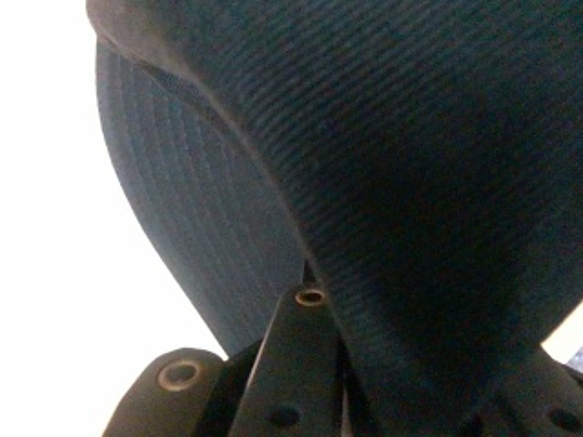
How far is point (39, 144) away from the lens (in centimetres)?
19.4

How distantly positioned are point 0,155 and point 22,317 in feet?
0.261

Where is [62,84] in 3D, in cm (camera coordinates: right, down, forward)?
(-10.3, -6.1, 18.9)

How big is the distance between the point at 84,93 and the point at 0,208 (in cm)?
6.8

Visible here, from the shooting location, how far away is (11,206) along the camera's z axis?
19.9 cm

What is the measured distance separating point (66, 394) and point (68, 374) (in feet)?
0.037

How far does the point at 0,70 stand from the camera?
0.189 meters

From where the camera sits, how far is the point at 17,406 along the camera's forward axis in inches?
8.50

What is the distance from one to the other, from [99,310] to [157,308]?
0.094ft

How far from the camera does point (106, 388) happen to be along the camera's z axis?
0.700 feet

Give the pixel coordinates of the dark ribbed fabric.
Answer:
(452, 164)

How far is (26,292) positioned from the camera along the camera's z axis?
20.6 centimetres

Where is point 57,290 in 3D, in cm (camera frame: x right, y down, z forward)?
(-11.5, 3.6, 20.5)

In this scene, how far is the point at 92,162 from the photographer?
19.5 centimetres

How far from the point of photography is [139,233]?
0.200m
